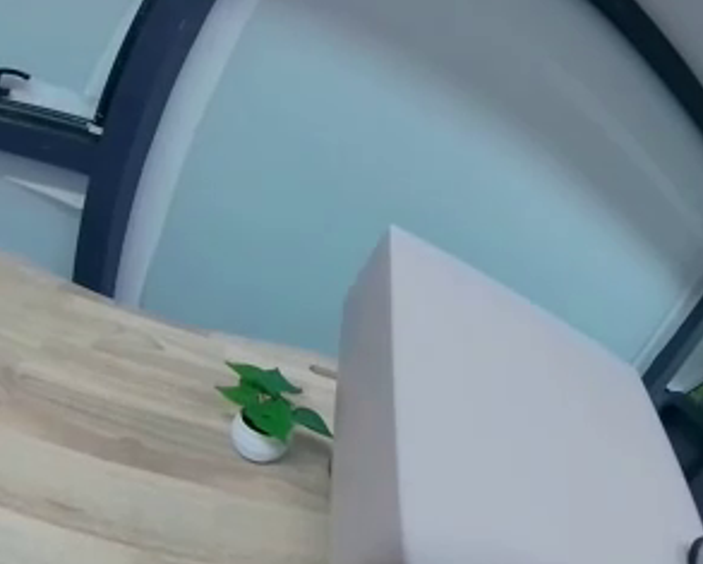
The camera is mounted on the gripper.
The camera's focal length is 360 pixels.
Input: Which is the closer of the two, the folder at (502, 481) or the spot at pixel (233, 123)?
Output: The folder at (502, 481)
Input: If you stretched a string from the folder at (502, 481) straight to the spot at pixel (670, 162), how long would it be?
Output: 121.3 cm
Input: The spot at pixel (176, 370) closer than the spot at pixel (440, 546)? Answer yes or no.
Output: No
